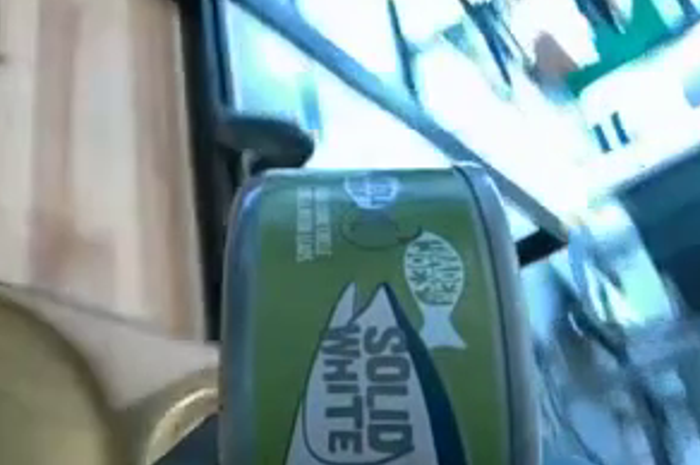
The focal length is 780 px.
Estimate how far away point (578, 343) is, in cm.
326.2
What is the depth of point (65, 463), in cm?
20.1
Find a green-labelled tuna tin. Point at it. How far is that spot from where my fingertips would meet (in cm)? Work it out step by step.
Where the fingertips would meet: pixel (372, 446), depth ≈ 10.9 cm
Green-labelled tuna tin: pixel (382, 456), depth ≈ 8.0 cm
Forward = object depth − fingertip depth = 8.0 − 10.9 = -2.9 cm
Right of the fingertips ≈ -0.2 cm
Down from the fingertips ≈ -0.4 cm
Straight-line distance = √(forward² + right² + down²) = √((-2.9)² + (-0.2)² + (-0.4)²) = 2.9 cm
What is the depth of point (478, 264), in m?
0.087
